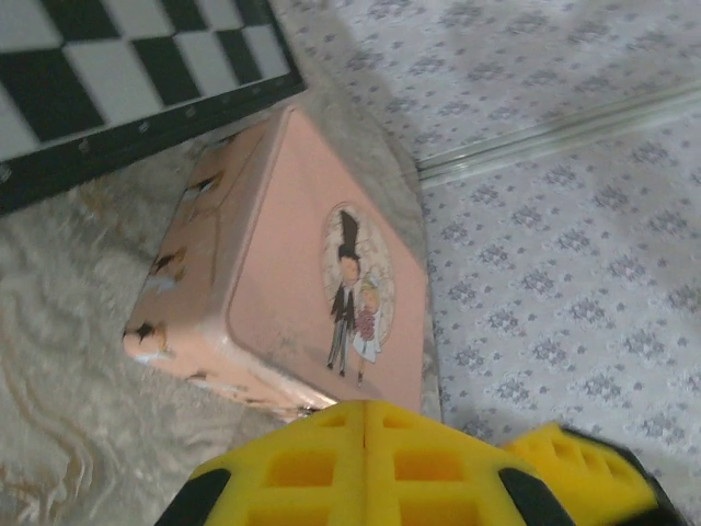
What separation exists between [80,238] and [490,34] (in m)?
0.520

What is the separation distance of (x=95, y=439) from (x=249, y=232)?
5.38 inches

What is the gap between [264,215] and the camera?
24.6cm

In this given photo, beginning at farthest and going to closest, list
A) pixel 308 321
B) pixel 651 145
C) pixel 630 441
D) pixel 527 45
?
pixel 651 145
pixel 630 441
pixel 527 45
pixel 308 321

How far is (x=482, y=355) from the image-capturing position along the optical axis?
0.739m

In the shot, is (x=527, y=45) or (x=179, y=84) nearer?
(x=179, y=84)

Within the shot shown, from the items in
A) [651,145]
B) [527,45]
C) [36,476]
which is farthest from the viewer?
[651,145]

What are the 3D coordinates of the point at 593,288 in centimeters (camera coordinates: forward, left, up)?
(67.5, -37.5, -4.0)

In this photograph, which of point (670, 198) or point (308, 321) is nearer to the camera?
point (308, 321)

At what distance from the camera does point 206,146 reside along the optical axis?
334 mm

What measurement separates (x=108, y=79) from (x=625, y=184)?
2.379ft

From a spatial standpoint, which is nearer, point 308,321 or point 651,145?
point 308,321

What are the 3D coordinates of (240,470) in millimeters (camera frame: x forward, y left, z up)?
(63, 17, -31)

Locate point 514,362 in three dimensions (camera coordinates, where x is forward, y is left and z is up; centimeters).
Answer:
(71.2, -26.3, -16.3)

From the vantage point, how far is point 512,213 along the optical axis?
0.764m

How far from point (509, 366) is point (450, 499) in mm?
714

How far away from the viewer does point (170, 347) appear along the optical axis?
231 mm

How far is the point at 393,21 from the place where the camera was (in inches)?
19.95

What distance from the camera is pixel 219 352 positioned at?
215 millimetres

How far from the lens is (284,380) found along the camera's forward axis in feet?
0.800

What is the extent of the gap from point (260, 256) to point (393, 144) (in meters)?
0.535

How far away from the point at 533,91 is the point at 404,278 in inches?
16.95

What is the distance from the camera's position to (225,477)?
2.42 inches
